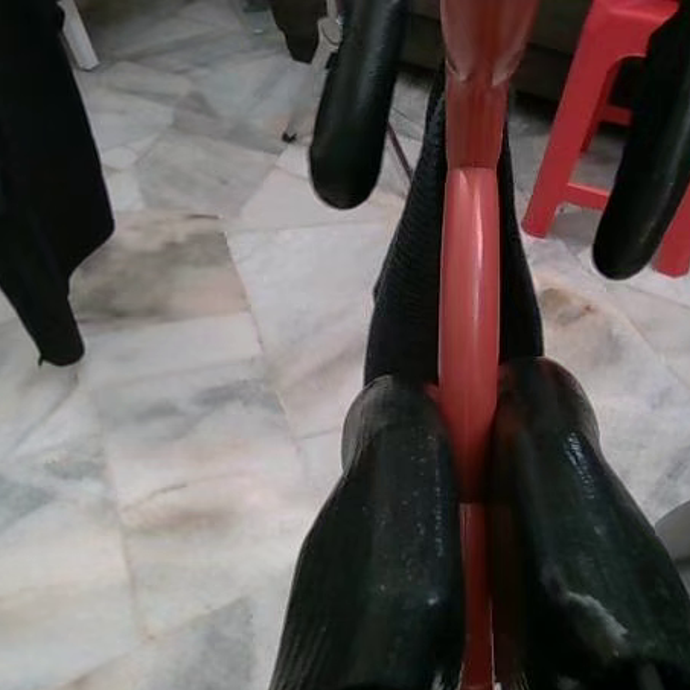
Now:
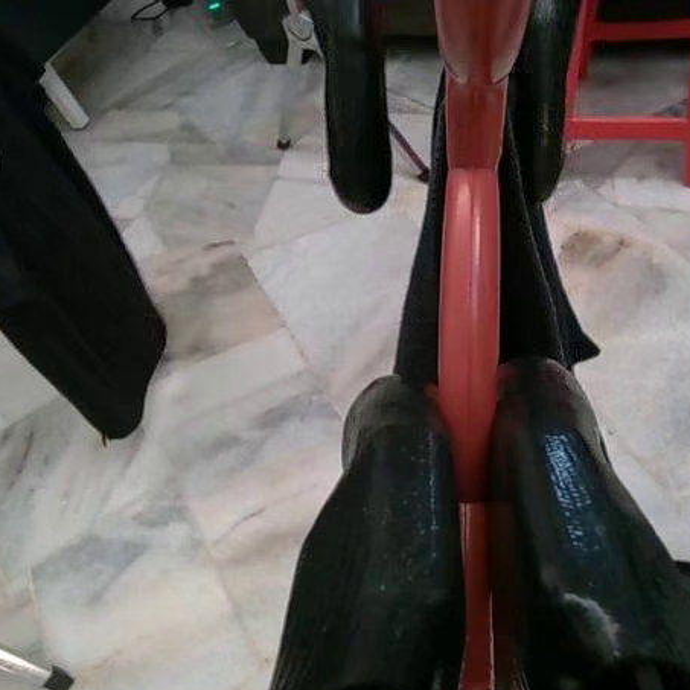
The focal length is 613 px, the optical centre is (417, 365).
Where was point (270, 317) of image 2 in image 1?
[236, 298]
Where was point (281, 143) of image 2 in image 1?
[286, 136]
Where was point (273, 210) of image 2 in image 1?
[263, 197]
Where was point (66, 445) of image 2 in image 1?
out of view
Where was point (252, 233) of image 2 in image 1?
[237, 214]
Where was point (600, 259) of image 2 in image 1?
[566, 319]
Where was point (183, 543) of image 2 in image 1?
[93, 501]
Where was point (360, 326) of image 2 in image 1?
[323, 328]
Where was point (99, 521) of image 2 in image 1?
[9, 461]
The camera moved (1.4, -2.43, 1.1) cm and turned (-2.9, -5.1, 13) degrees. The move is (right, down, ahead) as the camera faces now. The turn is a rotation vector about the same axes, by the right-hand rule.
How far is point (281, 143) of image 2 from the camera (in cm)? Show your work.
In image 1: (286, 136)
Lens distortion: small
With the camera's turn undone = (286, 136) rotated by (2.9, 5.1, -13) degrees = (288, 134)
Disparity in y = 134 - 143 = -9 px, too small to triangulate
Depth ≈ 140.3 cm
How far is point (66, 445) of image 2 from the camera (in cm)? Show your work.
In image 1: out of view, so can't triangulate
Depth ≈ 104.6 cm
